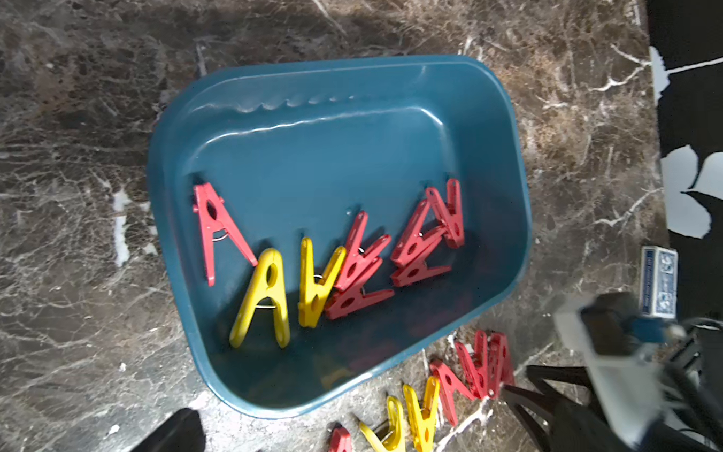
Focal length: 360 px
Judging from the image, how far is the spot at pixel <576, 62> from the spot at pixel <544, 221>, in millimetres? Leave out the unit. 191
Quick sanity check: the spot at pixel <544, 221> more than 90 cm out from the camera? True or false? false
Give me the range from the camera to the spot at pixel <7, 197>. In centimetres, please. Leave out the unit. 18.2
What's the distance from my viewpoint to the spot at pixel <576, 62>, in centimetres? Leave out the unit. 42.2
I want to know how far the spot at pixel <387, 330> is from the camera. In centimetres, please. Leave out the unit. 23.9
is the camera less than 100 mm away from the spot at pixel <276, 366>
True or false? false
